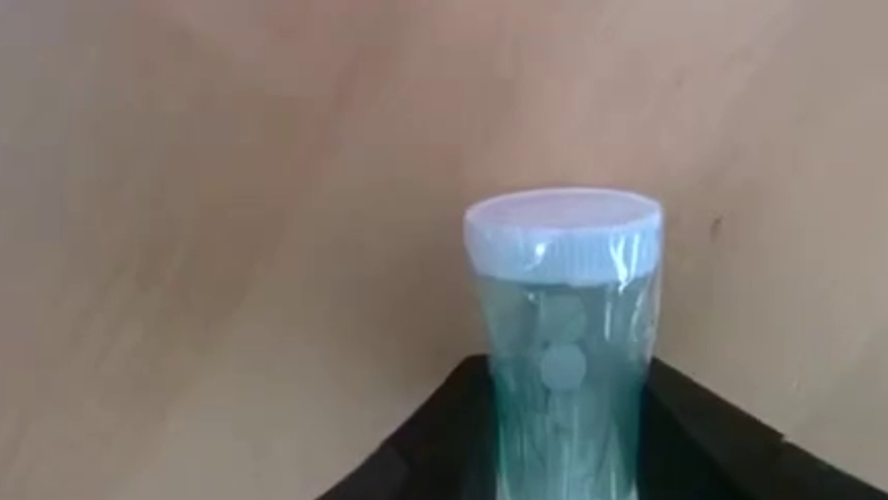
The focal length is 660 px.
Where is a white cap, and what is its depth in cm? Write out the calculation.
Pixel: (547, 235)
Opposite edges: (465, 236), (662, 236)
Span in the image = 662 - 465 = 197 px
True span ≈ 2.8 cm
Distance from the camera = focal length × true span / span in the image = 660 × 2.8 / 197 = 9.4 cm
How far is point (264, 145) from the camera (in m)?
0.095
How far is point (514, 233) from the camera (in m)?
0.092
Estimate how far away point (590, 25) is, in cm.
9.5
